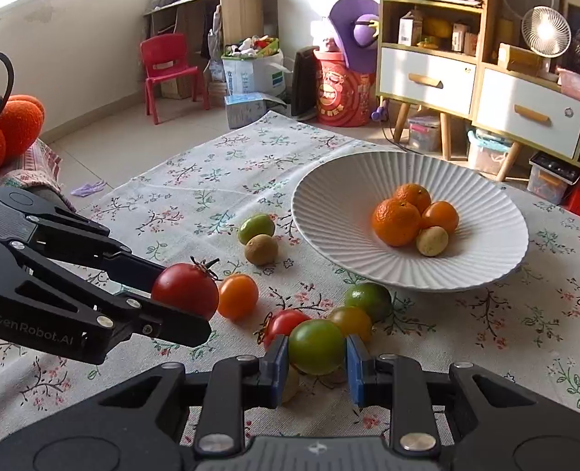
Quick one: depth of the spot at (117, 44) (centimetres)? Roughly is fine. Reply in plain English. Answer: Its depth is about 191cm.
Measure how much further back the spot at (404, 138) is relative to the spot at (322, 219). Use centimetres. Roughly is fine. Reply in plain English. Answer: I'd say 100cm.
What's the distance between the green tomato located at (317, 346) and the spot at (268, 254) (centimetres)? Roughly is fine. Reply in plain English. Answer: The distance is about 15cm.
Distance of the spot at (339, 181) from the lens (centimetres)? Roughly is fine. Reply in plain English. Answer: 33cm.
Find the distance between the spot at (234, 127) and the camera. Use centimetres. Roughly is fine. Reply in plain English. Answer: 150cm from the camera.
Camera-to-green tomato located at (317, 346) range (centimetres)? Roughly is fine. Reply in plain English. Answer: 13cm from the camera.
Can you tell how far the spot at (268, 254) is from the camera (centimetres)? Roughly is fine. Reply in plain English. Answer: About 28cm.
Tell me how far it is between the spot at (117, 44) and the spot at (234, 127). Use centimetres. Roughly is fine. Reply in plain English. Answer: Just about 137cm.
